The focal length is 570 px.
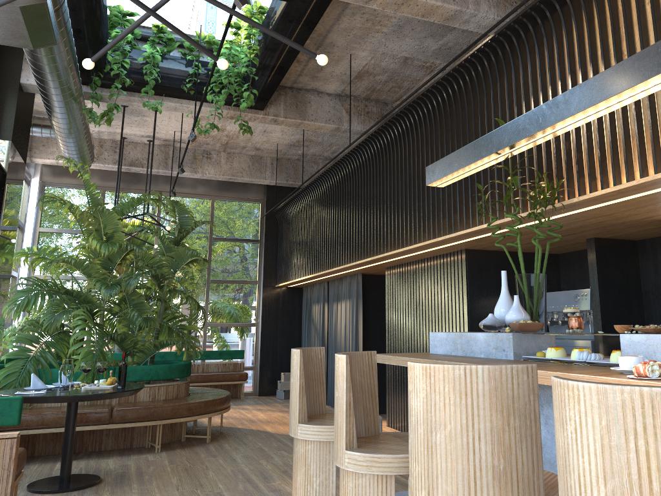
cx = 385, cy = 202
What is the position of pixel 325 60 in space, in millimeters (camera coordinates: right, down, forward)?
(-319, -757, 3062)

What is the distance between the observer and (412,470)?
194cm

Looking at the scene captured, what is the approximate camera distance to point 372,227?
6.96 meters

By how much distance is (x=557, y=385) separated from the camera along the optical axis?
135cm

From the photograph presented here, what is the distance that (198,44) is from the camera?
9.86 feet

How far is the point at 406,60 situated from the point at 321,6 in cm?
210

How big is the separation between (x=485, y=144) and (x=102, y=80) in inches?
196

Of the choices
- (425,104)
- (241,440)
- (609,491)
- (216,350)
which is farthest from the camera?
(216,350)

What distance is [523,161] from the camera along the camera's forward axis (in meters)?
4.38

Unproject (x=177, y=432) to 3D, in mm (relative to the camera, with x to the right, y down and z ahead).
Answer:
(-2357, 2613, 6507)

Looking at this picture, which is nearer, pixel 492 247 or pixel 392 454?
pixel 392 454

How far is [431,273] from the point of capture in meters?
6.56

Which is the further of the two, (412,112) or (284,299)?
(284,299)

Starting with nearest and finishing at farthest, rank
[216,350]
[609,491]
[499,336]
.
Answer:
[609,491]
[499,336]
[216,350]

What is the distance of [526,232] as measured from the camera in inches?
195

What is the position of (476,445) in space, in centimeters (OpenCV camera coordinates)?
(28, 76, 178)

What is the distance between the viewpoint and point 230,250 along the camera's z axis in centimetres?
1121

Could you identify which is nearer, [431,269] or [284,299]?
[431,269]

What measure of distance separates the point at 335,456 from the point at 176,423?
185 inches

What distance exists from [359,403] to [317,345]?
7.36 meters

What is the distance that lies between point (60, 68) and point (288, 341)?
7.18 metres

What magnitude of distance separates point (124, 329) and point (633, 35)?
6.24 meters

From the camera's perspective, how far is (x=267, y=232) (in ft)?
37.2
